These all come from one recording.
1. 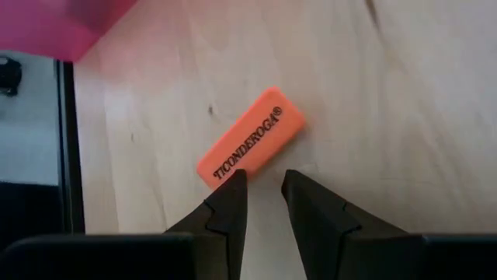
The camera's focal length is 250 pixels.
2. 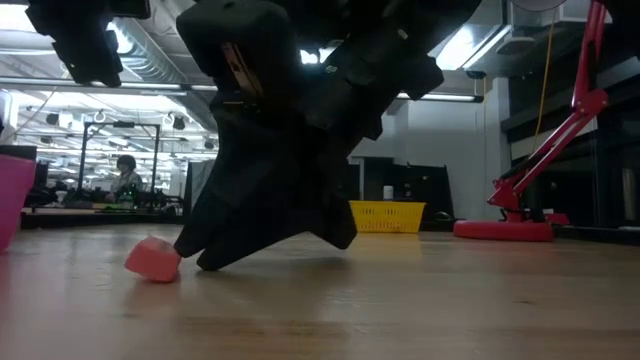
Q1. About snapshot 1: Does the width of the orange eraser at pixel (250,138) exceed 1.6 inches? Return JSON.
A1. {"value": false}

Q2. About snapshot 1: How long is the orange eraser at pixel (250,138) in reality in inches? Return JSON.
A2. {"value_in": 1.8}

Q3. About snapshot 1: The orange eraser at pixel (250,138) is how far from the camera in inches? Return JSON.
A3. {"value_in": 3.7}

